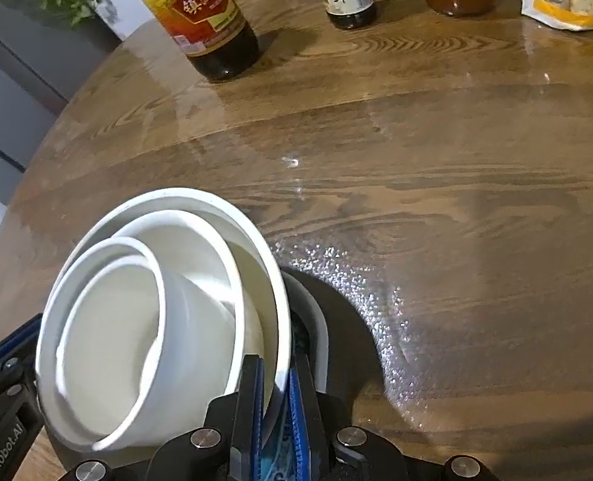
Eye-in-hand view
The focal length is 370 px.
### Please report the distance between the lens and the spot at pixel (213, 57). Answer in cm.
About 28.6cm.

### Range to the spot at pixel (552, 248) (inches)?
About 6.2in.

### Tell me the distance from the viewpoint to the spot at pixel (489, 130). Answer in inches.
About 7.9in.

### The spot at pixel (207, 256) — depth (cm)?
About 14.4cm.

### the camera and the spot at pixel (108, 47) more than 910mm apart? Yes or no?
Yes.

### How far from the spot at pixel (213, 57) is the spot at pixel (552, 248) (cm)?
About 28.6cm.

